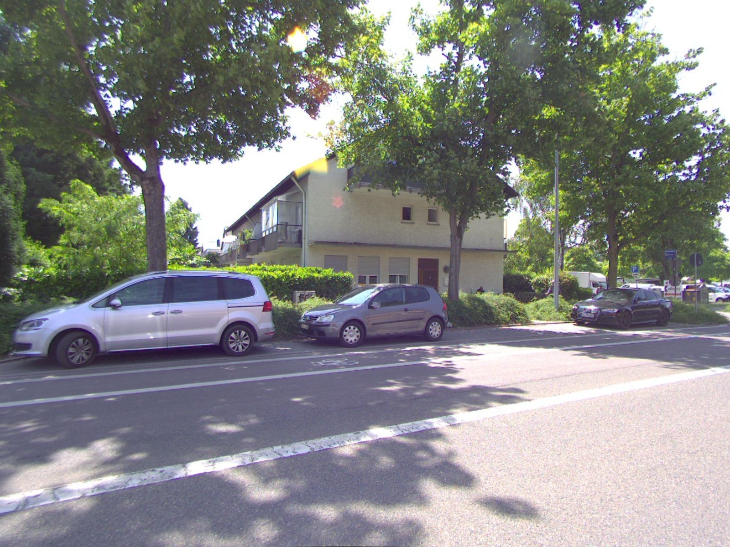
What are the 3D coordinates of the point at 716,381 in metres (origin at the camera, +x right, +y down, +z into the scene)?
(5.18, 1.53, 6.80)

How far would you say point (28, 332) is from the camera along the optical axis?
24.4 feet

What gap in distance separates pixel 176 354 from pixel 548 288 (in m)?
20.1

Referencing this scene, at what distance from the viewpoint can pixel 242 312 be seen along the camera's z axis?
30.2ft

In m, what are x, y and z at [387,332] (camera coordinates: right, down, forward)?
(0.55, 1.42, 11.32)

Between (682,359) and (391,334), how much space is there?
21.6 ft

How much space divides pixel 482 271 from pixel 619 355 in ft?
57.8

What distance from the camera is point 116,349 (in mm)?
8595

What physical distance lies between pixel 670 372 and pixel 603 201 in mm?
16180

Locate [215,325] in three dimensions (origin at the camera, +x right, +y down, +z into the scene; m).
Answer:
(-3.03, 1.00, 8.94)

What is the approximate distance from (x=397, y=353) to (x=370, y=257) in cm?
1434

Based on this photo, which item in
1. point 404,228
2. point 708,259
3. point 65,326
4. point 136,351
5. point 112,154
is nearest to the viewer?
point 65,326

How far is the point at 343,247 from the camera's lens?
75.3 ft

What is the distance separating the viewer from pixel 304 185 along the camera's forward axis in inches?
880

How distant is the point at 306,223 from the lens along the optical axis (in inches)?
871

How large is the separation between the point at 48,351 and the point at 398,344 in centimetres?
703

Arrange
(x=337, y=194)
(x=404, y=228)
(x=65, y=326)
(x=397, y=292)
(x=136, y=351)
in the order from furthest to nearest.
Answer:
(x=404, y=228) → (x=337, y=194) → (x=397, y=292) → (x=136, y=351) → (x=65, y=326)

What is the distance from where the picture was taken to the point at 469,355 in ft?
29.6

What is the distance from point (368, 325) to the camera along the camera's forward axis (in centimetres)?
1098

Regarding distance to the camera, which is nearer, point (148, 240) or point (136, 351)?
point (136, 351)

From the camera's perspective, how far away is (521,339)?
12.0 meters

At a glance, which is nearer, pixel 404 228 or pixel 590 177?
pixel 590 177

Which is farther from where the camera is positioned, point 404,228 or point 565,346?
point 404,228
